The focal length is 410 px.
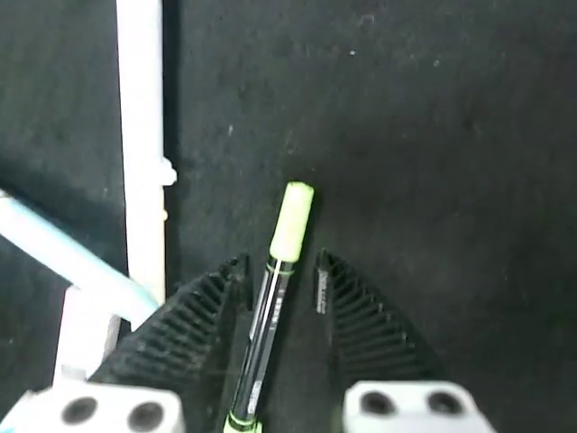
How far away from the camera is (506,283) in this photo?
0.151 m

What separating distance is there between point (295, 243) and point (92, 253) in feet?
0.237

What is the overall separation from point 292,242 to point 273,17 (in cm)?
7.2

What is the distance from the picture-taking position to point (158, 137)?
13.7 centimetres

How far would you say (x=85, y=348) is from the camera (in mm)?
153

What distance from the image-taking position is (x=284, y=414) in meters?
0.176

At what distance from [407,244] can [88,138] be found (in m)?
0.117

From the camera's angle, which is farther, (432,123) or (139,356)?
(432,123)

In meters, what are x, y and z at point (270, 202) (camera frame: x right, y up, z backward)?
(-0.005, 0.004, -0.145)

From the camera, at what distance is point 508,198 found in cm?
14.1

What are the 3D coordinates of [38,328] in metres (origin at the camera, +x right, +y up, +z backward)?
(-0.100, -0.047, -0.167)

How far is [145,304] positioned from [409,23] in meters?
0.128

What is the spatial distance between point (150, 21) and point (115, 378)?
0.101 meters

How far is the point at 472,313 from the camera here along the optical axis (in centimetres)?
15.6

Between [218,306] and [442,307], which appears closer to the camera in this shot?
[218,306]

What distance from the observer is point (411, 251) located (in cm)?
14.8

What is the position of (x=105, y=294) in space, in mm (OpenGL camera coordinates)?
(-62, -29, -143)

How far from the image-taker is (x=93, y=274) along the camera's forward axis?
0.142 meters

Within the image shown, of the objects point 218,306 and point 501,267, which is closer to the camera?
point 218,306

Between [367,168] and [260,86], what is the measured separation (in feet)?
0.147

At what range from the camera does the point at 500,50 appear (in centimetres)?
12.5
